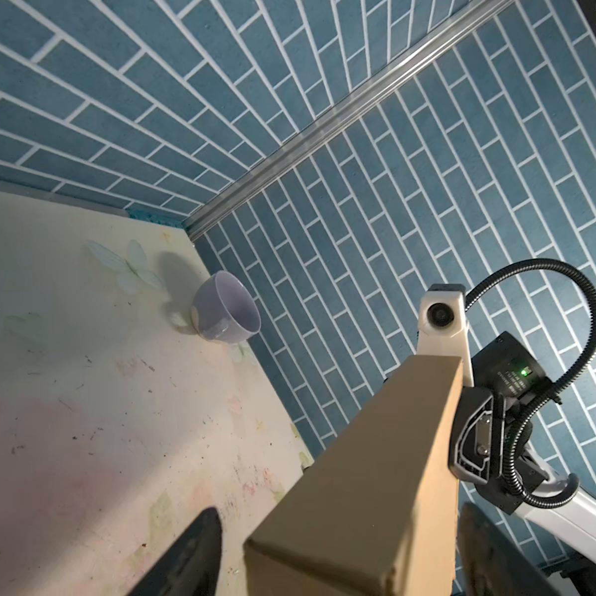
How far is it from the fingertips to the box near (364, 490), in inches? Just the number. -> 0.6
